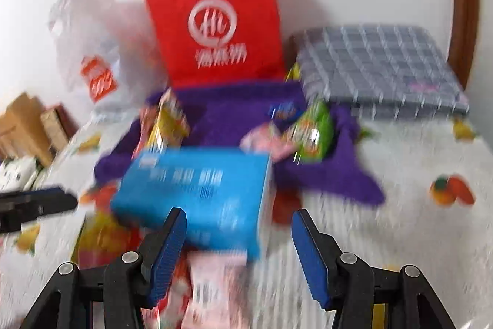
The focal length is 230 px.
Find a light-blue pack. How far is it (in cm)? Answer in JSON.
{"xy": [222, 190], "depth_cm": 19.0}
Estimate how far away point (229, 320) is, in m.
0.148
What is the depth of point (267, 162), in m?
0.210
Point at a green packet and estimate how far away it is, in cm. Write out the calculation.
Pixel: (313, 132)
Endpoints: (294, 156), (330, 116)
Span in the image = √((330 − 294)² + (156 − 116)²) = 54 px
Real span ≈ 6.6 cm
Distance from the camera = focal length × real span / span in the image = 230 × 6.6 / 54 = 28.1 cm
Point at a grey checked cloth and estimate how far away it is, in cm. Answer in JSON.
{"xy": [389, 72], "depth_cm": 32.8}
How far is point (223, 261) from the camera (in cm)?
18.5
